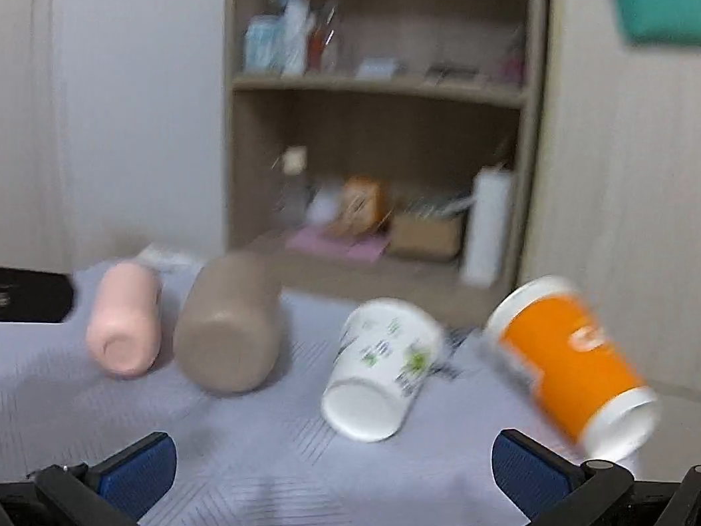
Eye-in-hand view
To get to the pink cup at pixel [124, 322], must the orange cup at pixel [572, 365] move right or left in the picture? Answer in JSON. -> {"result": "left"}
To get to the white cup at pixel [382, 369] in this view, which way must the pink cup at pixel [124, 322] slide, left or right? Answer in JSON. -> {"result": "right"}
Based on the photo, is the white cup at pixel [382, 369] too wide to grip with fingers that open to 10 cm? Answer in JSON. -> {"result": false}
